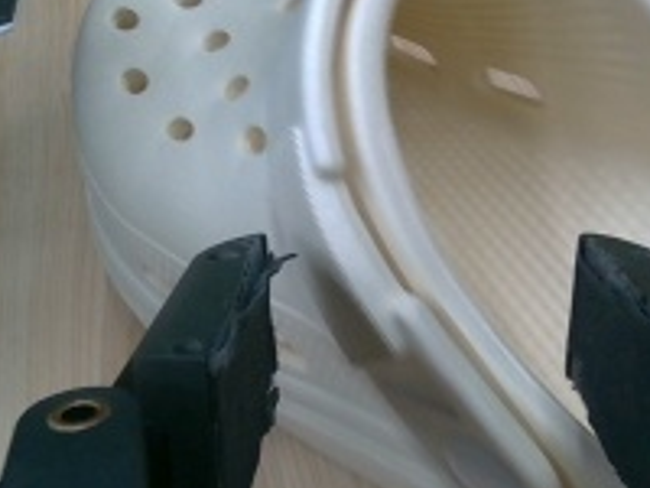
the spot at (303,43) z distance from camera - 10.4 centimeters
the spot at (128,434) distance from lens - 6.5 centimeters
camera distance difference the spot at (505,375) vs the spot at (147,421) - 2.9 centimeters
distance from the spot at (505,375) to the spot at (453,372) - 0.8 centimeters
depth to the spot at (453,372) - 9.8 centimeters
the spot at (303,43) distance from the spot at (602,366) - 6.1 centimeters
